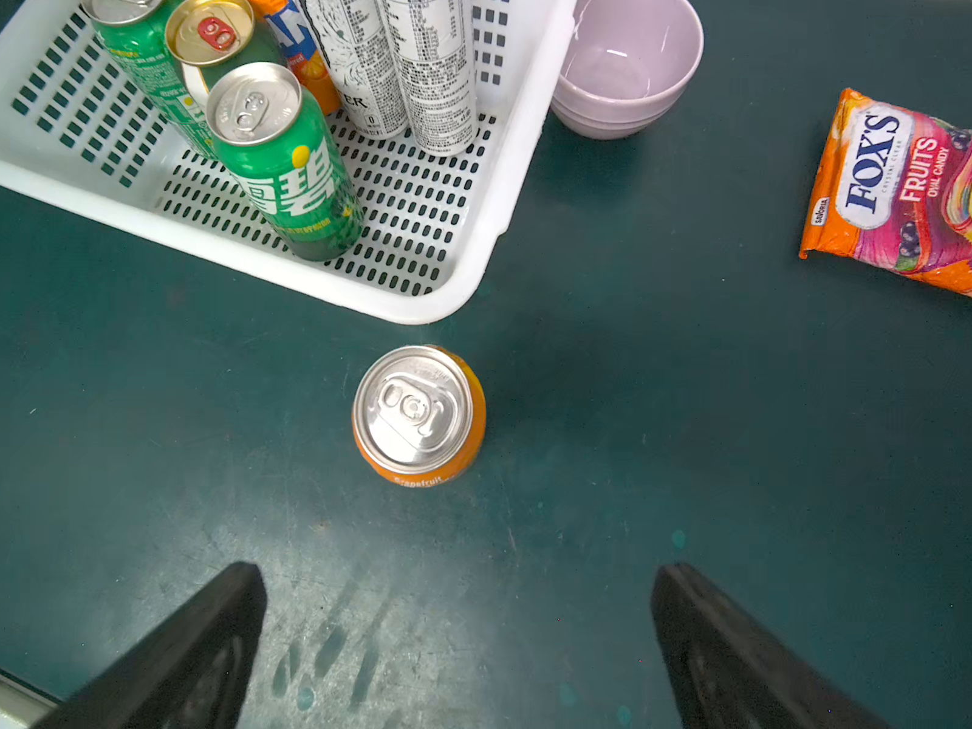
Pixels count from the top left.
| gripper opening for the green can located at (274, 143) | 0.061 m |
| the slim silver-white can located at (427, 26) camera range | 0.242 m |
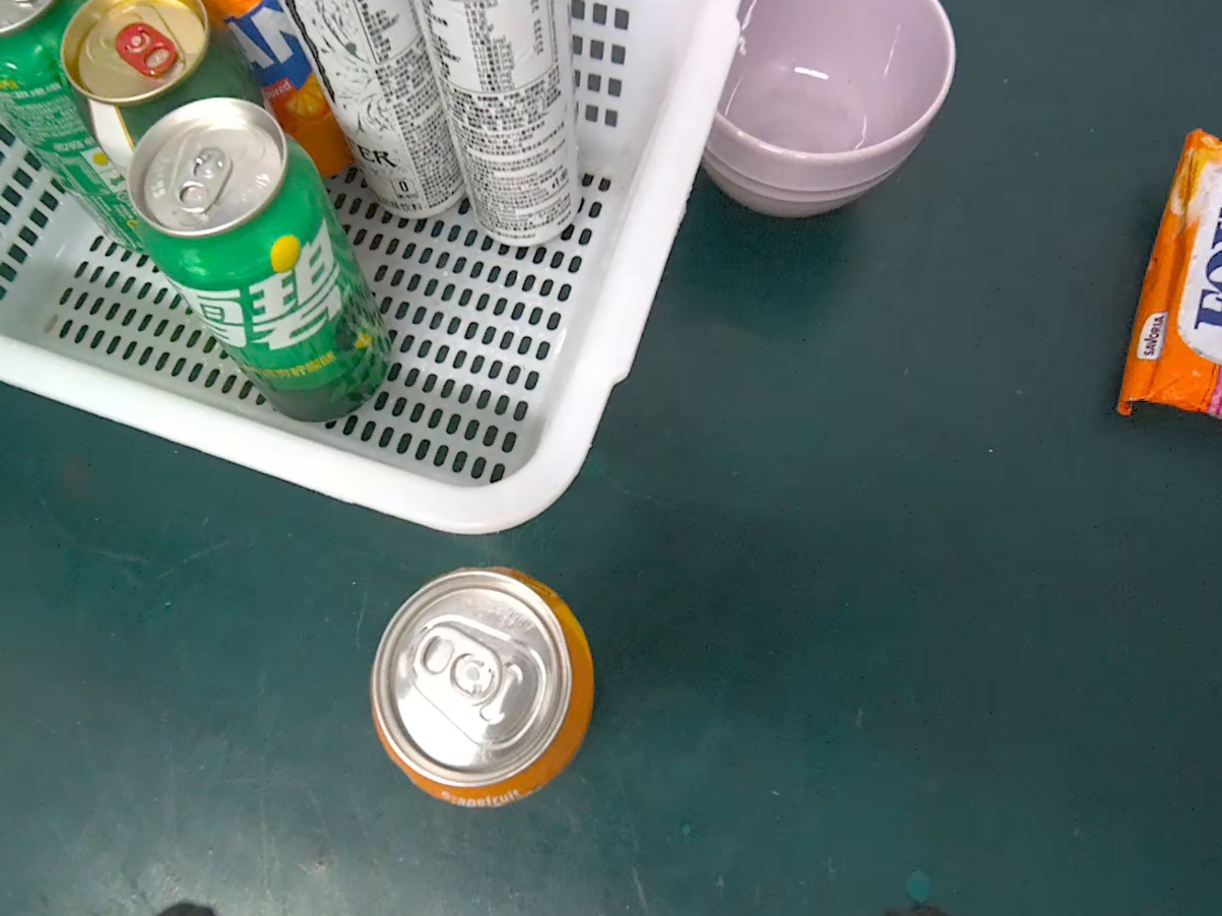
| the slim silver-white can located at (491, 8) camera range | 0.234 m |
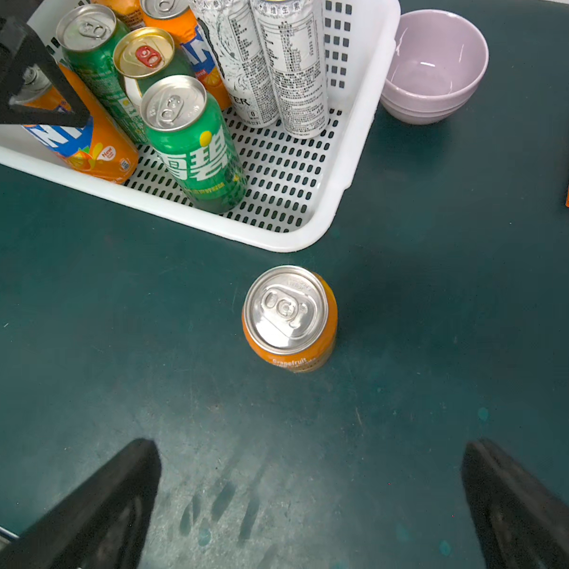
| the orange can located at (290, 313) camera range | 0.206 m |
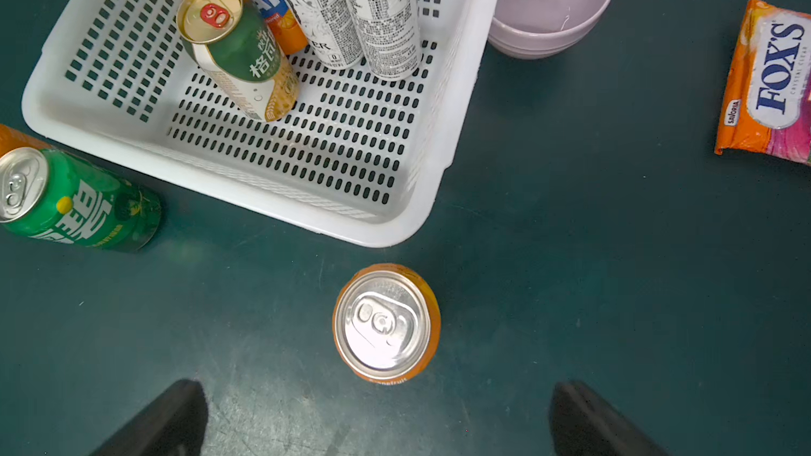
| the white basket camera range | 0.358 m |
